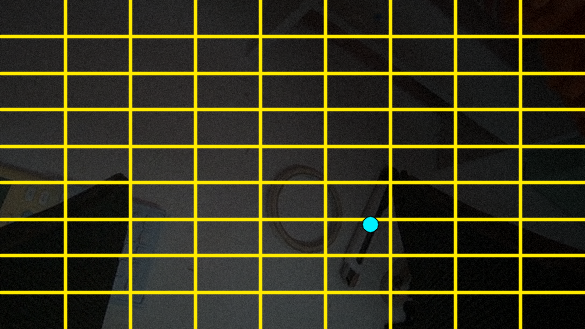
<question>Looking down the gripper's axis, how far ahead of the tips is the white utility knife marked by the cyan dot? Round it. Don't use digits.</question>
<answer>Fifteen centimetres.</answer>
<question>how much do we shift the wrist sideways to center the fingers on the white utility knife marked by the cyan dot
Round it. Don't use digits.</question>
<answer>Twelve centimetres right.</answer>
